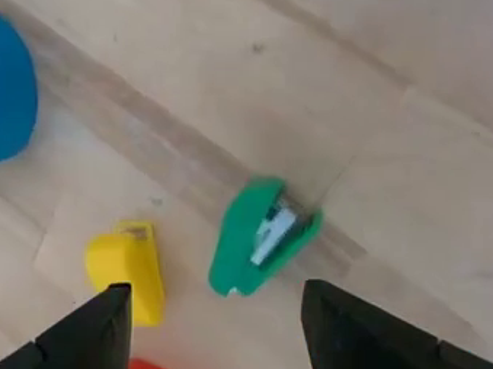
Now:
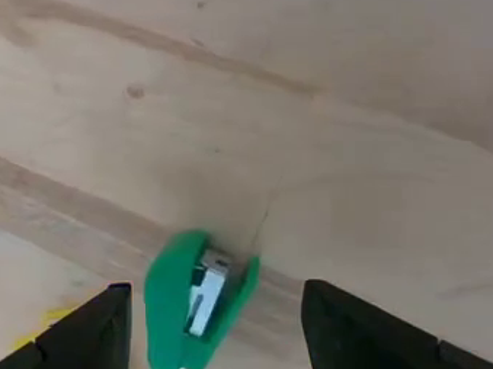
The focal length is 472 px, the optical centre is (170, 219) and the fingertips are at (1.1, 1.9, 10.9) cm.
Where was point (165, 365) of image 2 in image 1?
[221, 282]
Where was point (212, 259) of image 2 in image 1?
[286, 203]
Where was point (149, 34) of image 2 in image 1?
[283, 1]
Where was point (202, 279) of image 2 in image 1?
[274, 217]
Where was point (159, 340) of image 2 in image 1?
[222, 262]
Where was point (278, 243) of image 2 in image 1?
[342, 202]
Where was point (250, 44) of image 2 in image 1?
[368, 31]
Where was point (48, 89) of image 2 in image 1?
[180, 27]
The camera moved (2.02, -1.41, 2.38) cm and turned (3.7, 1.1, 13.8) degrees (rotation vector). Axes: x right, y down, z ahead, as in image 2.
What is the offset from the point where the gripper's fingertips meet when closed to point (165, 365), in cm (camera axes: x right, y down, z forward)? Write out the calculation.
In image 1: (221, 282)
Lens distortion: small
Without the rotation = (221, 282) rotated by (-3.7, -1.1, -13.8) degrees = (230, 300)
Parallax in x = 230 - 165 = 65 px
Pixels from centre = 230 - 170 = 60 px
Depth = (focal length · move right - pixels from centre · move ahead) / parallax = (472 · 2.02 - 60 · 2.38) / 65 = (953.44 - 142.8) / 65 = 810.64 / 65 = 12.5 cm
Right of the camera = (x - centre x) · depth / focal length = (165 - 170) · 12.5 / 472 = -0.1 cm
Down from the camera = (y - centre y) · depth / focal length = (365 - 219) · 12.5 / 472 = 3.9 cm
Offset = (right, down, depth) - fingertips = (-0.1, 3.9, 12.5) - (1.1, 1.9, 10.9) = (-1.2, 2.0, 1.6) cm
Between the fingers? no
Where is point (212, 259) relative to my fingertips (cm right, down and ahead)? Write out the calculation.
In image 1: (286, 203)
Lens distortion: small
Without the rotation = (286, 203) rotated by (-3.7, -1.1, -13.8) degrees = (273, 207)
Parallax in x = 273 - 212 = 61 px
Pixels from centre = 273 - 170 = 103 px
Depth = (focal length · move right - pixels from centre · move ahead) / parallax = (472 · 2.02 - 103 · 2.38) / 61 = (953.44 - 245.14) / 61 = 708.3 / 61 = 11.6 cm
Right of the camera = (x - centre x) · depth / focal length = (212 - 170) · 11.6 / 472 = 1.0 cm
Down from the camera = (y - centre y) · depth / focal length = (259 - 219) · 11.6 / 472 = 1.0 cm
Offset = (right, down, depth) - fingertips = (1.0, 1.0, 11.6) - (1.1, 1.9, 10.9) = (-0.1, -0.9, 0.7) cm
Between the fingers? maybe
